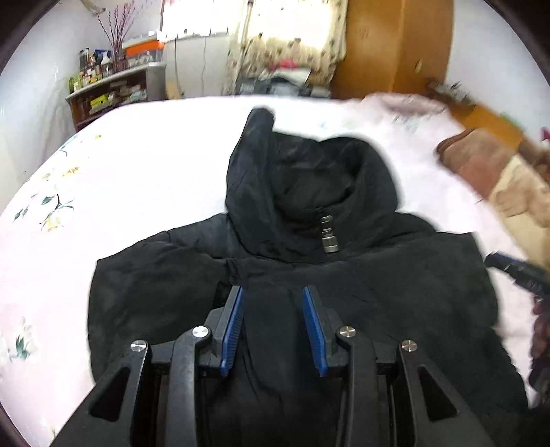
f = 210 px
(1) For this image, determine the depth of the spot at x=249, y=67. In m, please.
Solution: About 1.289 m.
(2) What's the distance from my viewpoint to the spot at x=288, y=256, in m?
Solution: About 0.209 m.
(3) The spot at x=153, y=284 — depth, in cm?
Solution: About 13.7 cm.
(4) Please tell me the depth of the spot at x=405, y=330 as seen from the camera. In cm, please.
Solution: About 12.5 cm.
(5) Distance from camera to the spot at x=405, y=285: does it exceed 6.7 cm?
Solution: Yes.
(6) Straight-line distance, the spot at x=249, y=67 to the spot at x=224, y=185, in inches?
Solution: About 63.0 in.
